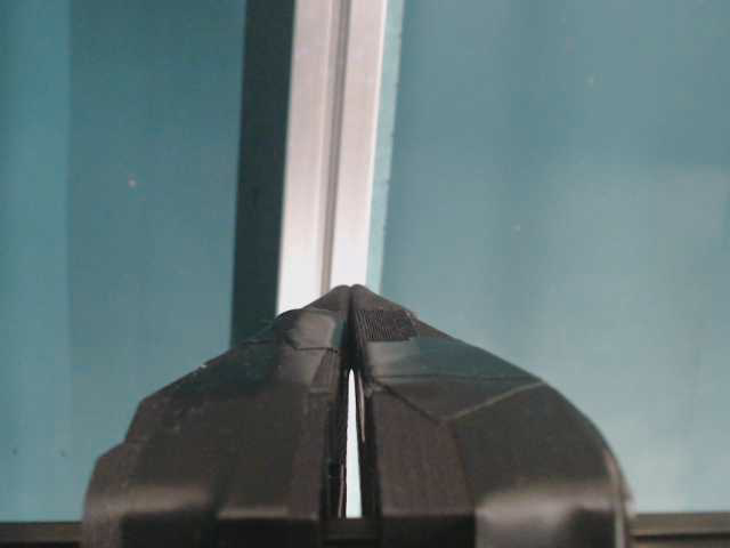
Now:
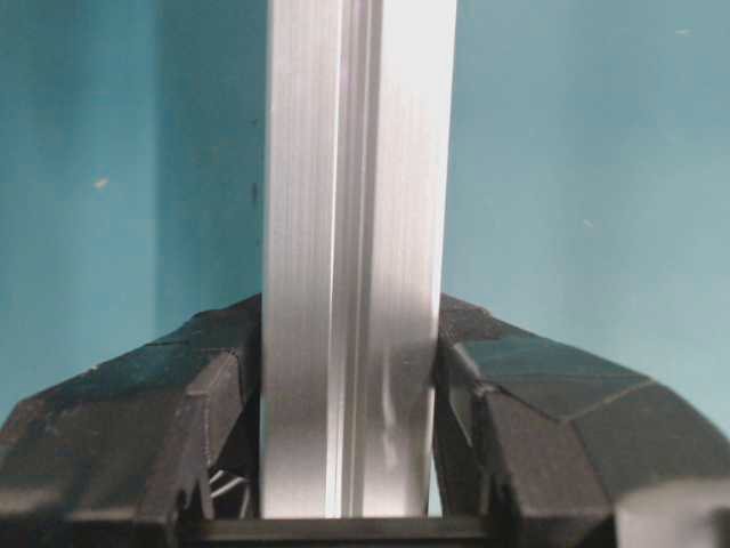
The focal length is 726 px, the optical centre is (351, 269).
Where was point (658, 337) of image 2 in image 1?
[572, 345]
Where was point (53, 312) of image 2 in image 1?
[89, 313]
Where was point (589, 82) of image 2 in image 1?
[516, 144]
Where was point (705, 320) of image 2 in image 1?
[609, 332]
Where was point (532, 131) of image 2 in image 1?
[472, 181]
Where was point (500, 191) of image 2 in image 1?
[447, 226]
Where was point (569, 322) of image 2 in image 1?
[502, 331]
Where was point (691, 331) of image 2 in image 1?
[598, 341]
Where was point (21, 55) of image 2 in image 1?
[77, 110]
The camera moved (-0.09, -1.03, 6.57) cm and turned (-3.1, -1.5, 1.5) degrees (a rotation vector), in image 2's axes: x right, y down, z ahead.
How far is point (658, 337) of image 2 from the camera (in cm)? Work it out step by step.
Same point in image 1: (572, 345)
Lens distortion: small
Without the rotation = (572, 345) rotated by (3.1, 1.5, -1.5) degrees = (593, 300)
Parallax in x = 593 − 658 = -65 px
Pixels from centre = 593 − 351 = 242 px
Depth = (focal length × move right − pixels from centre × move ahead) ÷ parallax = (726 × (-0.09) − 242 × 6.57) ÷ (-65) = (-65.34 − 1589.94) ÷ (-65) = -1655.28 ÷ (-65) = 25.5 cm
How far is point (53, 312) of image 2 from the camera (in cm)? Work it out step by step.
Same point in image 1: (89, 313)
Lens distortion: small
Without the rotation = (89, 313) rotated by (3.1, 1.5, -1.5) degrees = (112, 280)
Parallax in x = 112 − 53 = 59 px
Pixels from centre = 112 − 351 = -239 px
Depth = (focal length × move right − pixels from centre × move ahead) ÷ parallax = (726 × (-0.09) − (-239) × 6.57) ÷ 59 = (-65.34 − (-1570.23)) ÷ 59 = 1504.89 ÷ 59 = 25.5 cm
